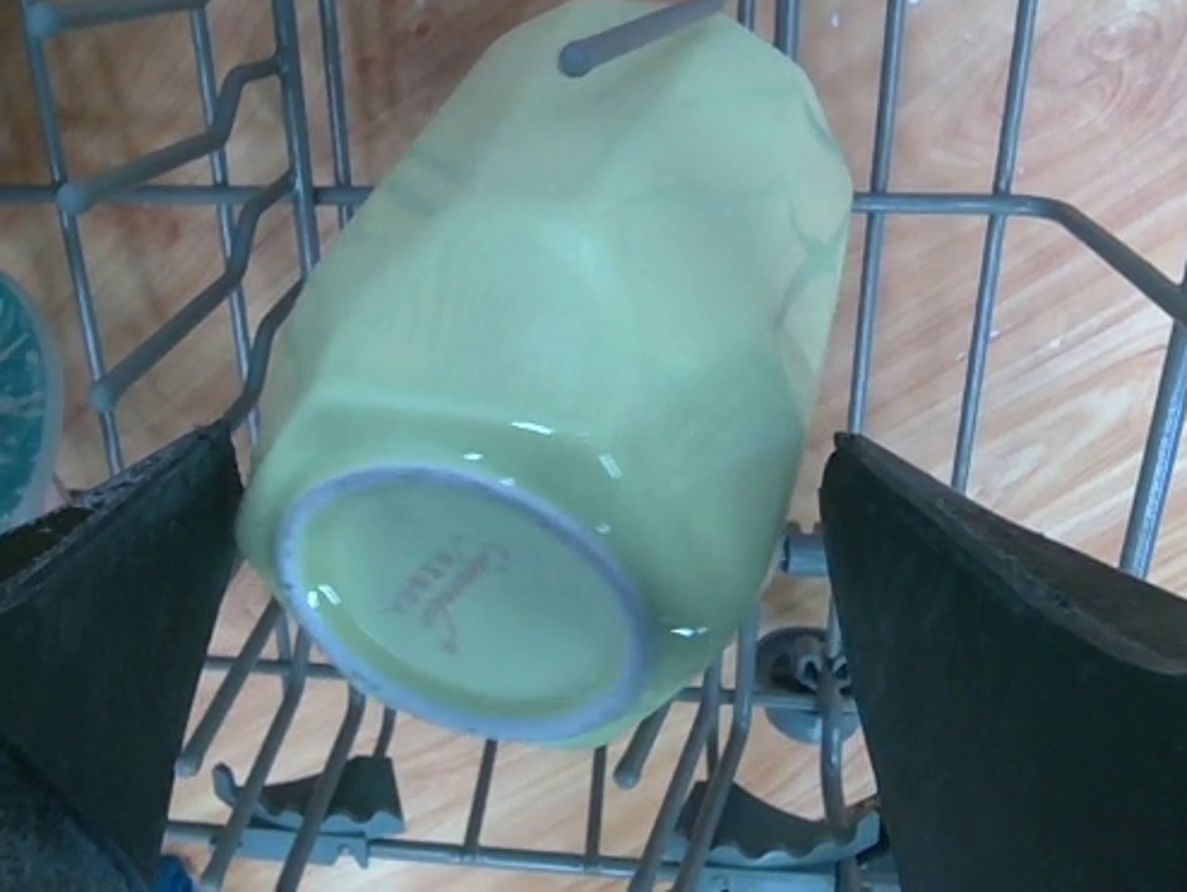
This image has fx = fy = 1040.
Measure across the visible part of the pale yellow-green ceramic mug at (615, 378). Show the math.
True size ~ 6.7 cm
Opposite edges: (297, 305), (805, 423)
Size in pixels = sqrt((805 - 297)**2 + (423 - 305)**2) = 522 px
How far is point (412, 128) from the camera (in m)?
0.263
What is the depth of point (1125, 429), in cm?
27.5
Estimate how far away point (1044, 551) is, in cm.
9.9
